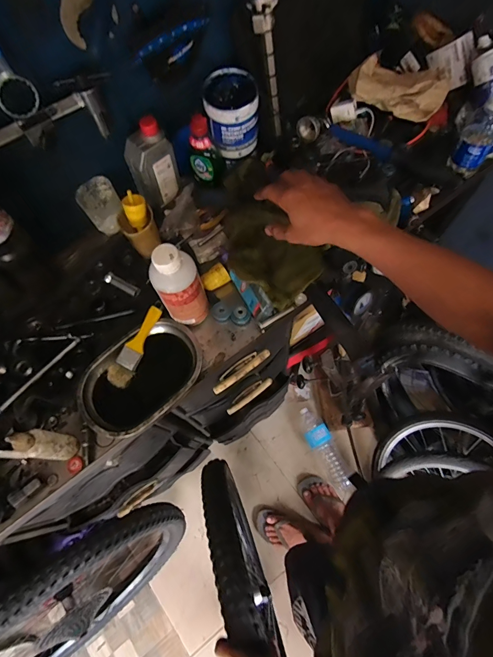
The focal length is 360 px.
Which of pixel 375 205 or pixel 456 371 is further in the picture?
pixel 456 371

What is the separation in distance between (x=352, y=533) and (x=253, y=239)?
50.5 cm

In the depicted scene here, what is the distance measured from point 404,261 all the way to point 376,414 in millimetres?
1035

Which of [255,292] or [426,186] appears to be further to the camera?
[426,186]

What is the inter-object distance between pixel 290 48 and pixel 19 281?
2.226 feet

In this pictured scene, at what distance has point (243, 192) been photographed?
0.726 meters

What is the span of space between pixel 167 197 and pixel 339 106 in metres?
0.410

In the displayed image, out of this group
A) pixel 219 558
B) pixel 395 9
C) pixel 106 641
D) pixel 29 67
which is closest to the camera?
pixel 29 67

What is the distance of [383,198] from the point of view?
66.1 centimetres

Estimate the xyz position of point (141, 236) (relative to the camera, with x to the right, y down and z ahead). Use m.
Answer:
(-0.195, -0.172, 0.667)

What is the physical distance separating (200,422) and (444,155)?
0.857 metres

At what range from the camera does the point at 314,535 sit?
1.204 meters

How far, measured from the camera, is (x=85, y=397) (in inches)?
23.82

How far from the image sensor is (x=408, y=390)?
1410 mm

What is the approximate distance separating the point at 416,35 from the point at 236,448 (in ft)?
4.290

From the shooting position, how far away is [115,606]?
3.773ft

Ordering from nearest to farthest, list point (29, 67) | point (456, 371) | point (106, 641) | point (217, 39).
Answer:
1. point (29, 67)
2. point (217, 39)
3. point (456, 371)
4. point (106, 641)

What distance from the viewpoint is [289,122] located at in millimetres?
803

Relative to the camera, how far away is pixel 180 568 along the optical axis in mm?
1260

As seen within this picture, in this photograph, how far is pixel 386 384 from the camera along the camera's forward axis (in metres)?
1.273

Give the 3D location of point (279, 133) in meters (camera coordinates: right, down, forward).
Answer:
(0.070, -0.409, 0.756)

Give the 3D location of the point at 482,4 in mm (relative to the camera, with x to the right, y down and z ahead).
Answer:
(463, -635, 705)

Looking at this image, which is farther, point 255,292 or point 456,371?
point 456,371
